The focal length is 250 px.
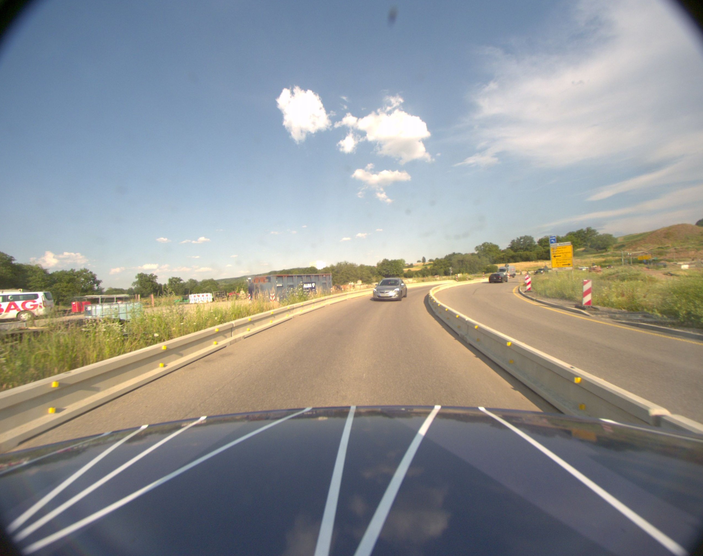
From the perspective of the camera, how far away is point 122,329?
5.95m

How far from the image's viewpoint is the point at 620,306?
9.85 m

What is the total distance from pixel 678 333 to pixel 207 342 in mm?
11444

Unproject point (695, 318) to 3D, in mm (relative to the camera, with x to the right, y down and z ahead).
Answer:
(8045, 952, 5754)

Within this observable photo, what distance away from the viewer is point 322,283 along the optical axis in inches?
811

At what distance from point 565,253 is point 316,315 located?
1303 inches

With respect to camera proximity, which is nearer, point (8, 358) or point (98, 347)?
point (8, 358)

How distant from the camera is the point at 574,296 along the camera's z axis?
13609mm

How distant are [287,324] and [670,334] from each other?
422 inches

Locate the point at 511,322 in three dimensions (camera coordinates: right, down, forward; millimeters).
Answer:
(5452, 1545, 8456)

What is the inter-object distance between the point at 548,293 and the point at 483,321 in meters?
9.76

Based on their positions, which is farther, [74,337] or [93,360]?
[74,337]

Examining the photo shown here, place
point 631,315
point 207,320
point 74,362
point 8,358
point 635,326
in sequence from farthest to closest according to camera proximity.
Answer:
1. point 631,315
2. point 635,326
3. point 207,320
4. point 74,362
5. point 8,358

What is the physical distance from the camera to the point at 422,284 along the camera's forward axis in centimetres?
3529

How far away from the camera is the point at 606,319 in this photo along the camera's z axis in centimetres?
875

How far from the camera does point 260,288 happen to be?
655 inches

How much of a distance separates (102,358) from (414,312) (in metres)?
10.1

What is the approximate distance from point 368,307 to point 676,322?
10398 mm

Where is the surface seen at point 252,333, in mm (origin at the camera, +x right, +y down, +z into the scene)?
(-2737, 1536, 6869)

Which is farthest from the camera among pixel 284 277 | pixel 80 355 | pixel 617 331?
pixel 284 277

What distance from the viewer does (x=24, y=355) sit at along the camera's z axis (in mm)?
3211

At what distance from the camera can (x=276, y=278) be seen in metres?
16.6

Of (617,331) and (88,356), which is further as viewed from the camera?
(617,331)
